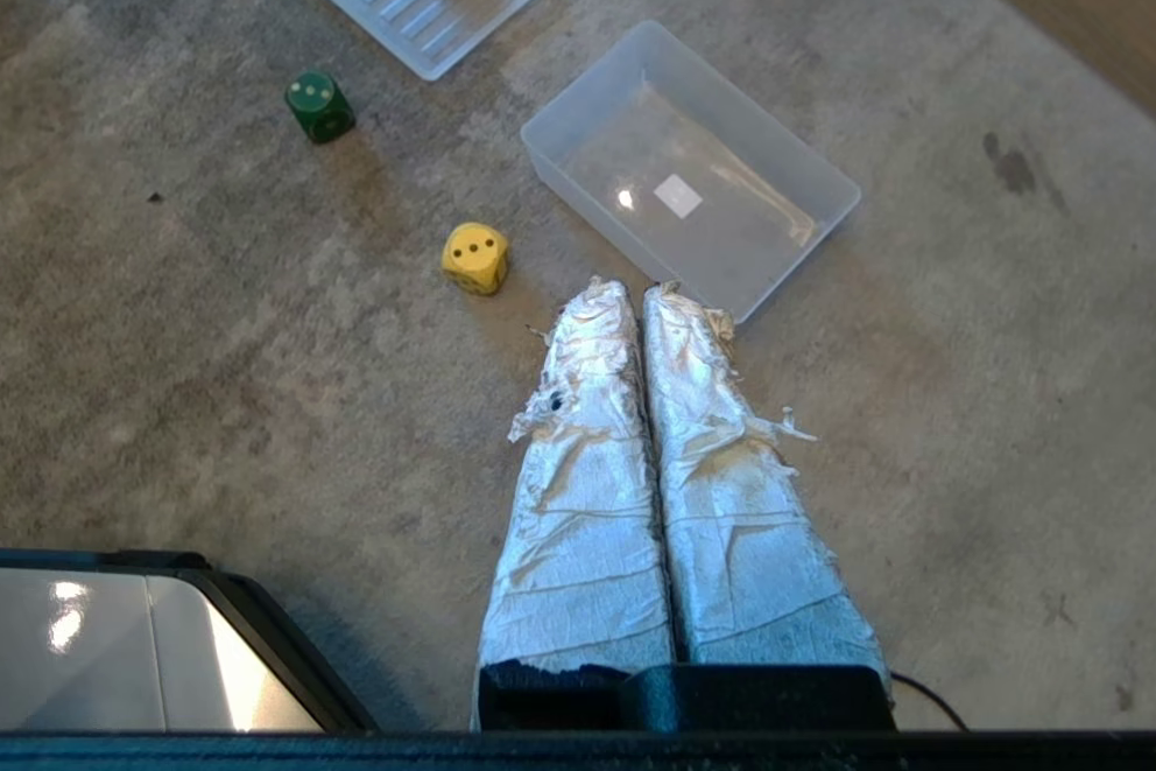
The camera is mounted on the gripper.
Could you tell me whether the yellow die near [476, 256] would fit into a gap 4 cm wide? No.
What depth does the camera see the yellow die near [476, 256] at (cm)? 67.0
